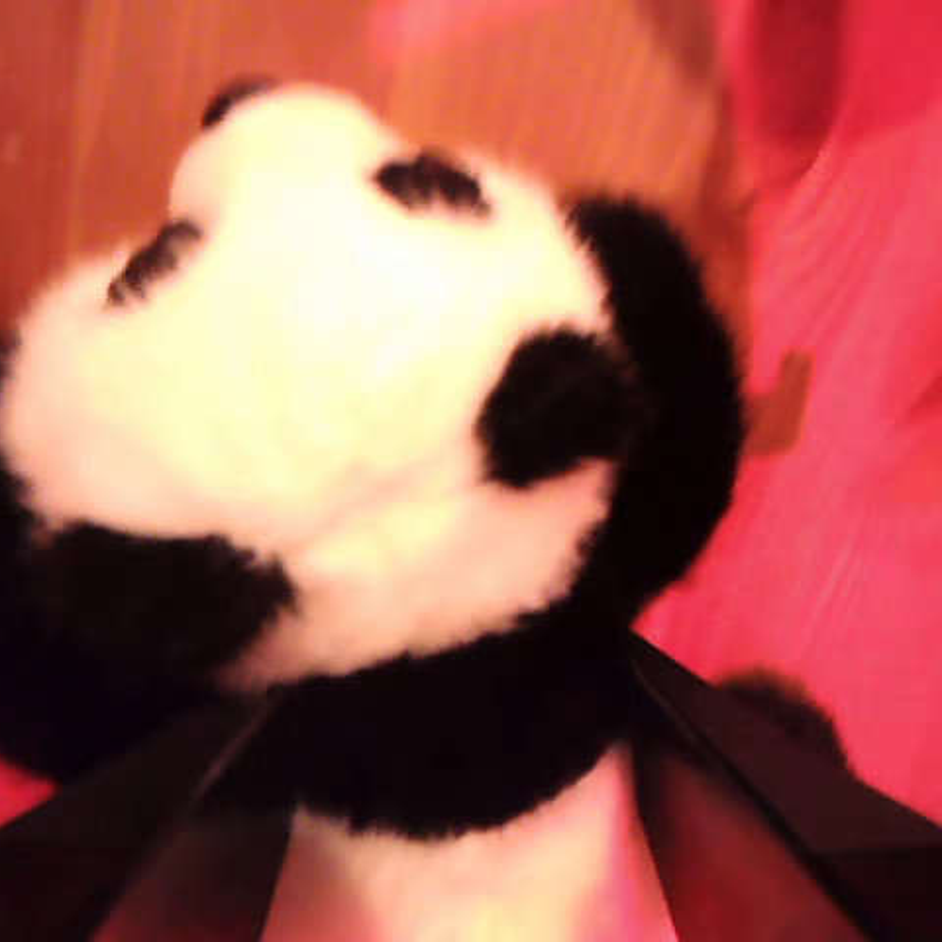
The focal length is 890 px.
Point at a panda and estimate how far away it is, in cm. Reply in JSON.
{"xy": [344, 393], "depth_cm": 9.3}
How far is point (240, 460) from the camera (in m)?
0.09
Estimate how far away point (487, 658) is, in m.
0.10
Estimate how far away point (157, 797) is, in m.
0.09
